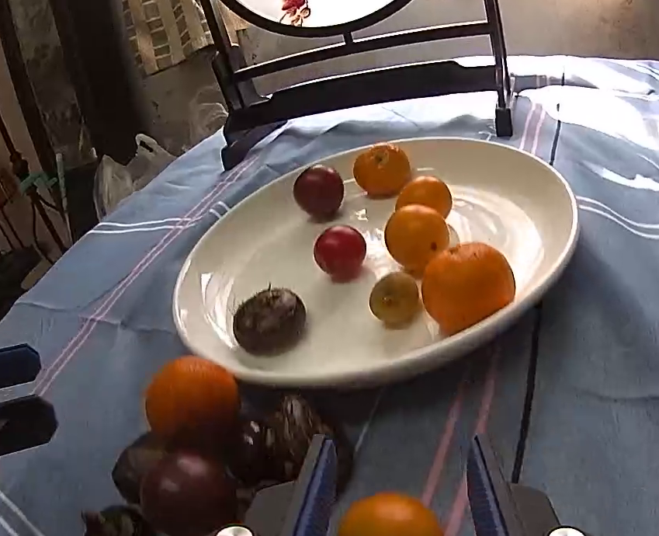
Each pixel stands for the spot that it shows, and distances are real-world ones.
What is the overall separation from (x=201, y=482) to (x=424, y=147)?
306 millimetres

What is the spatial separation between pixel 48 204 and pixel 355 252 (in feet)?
7.036

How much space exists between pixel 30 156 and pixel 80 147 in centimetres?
44.9

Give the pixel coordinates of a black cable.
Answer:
(528, 391)

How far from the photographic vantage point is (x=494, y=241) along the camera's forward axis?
28.3cm

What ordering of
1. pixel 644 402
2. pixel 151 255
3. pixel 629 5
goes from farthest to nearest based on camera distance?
pixel 629 5 > pixel 151 255 > pixel 644 402

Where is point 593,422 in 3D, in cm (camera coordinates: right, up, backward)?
(10.8, -6.2, -16.8)

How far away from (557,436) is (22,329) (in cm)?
48.1

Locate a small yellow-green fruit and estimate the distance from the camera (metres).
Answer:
(394, 299), 0.251 metres

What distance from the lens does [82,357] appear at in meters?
0.341

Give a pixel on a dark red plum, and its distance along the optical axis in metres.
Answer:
(319, 190), 0.360 metres

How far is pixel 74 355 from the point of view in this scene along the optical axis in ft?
1.145

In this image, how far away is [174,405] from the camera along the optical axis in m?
0.189

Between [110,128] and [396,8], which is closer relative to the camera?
[396,8]

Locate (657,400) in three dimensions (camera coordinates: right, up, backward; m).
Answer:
(0.135, -0.053, -0.159)

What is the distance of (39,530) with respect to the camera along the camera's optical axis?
0.687 ft

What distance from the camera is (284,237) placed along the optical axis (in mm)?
369

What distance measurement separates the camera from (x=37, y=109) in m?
1.637

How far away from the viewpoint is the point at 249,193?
1.540 ft

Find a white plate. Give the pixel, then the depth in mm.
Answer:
(540, 235), 263 mm

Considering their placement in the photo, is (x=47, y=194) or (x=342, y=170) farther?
(x=47, y=194)
